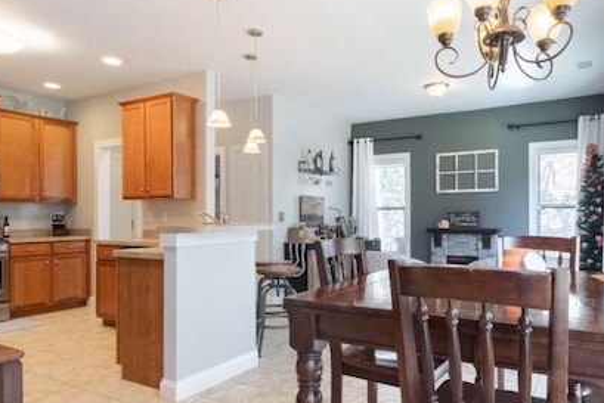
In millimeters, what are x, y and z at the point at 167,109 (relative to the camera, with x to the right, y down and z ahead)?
(-1387, -952, 4678)

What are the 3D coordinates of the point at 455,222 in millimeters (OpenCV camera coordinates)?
(2366, 324, 6224)

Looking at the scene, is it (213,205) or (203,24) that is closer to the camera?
(203,24)

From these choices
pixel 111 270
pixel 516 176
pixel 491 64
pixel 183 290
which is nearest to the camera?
pixel 491 64

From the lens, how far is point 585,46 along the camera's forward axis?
380 centimetres

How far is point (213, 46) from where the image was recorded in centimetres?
415

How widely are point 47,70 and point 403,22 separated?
382 centimetres

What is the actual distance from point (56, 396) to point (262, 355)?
1474 millimetres

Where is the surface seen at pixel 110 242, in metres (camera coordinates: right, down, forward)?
(-2.09, 0.47, 4.89)

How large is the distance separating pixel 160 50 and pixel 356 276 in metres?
3.31

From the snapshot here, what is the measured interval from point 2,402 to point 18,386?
5 centimetres

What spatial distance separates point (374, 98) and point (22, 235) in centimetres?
492

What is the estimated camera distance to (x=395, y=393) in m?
2.81

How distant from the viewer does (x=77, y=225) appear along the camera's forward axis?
6.01 m

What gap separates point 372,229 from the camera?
272 inches

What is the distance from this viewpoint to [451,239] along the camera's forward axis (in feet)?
20.3

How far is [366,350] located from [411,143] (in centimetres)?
547

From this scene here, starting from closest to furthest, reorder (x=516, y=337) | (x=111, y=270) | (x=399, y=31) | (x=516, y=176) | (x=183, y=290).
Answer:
1. (x=516, y=337)
2. (x=183, y=290)
3. (x=399, y=31)
4. (x=111, y=270)
5. (x=516, y=176)

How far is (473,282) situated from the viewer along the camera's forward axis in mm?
907

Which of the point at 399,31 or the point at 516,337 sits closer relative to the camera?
the point at 516,337

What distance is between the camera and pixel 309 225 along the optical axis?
6287mm

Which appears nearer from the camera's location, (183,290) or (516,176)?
(183,290)

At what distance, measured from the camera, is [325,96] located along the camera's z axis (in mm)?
5825
